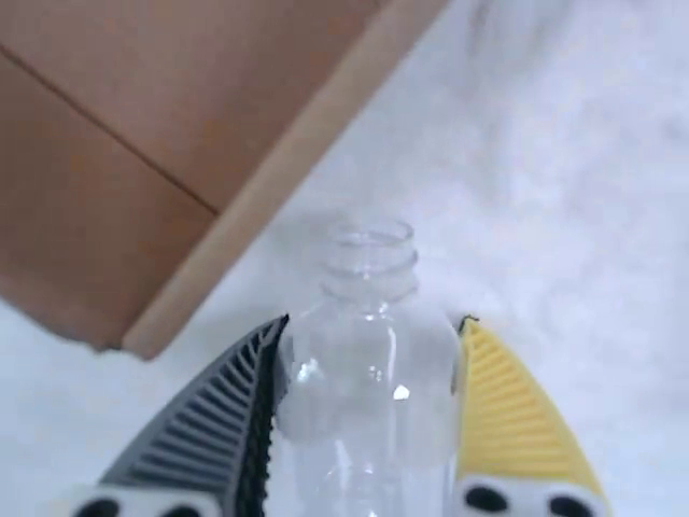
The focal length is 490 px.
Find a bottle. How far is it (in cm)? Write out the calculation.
Location: (367, 414)
Endpoints: (278, 367), (459, 367)
Size in the image = 459 - 278 = 181 px
Real size ≈ 4.0 cm
Distance from the camera = focal length * real size / size in the image = 490 * 4.0 / 181 = 10.8 cm
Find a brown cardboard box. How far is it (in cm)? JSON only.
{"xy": [164, 123], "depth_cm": 10.7}
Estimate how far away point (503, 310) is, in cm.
12.3
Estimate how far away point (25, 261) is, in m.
0.07
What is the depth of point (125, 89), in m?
0.10
